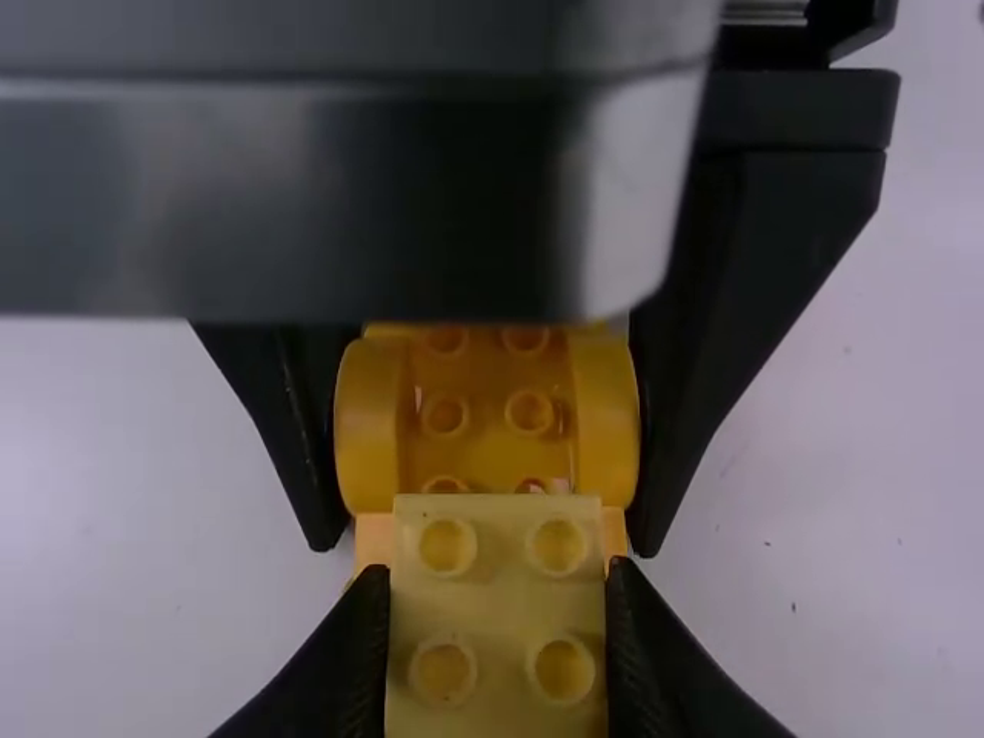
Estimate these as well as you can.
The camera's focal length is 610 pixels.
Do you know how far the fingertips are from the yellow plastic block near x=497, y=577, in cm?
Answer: 0.7 cm
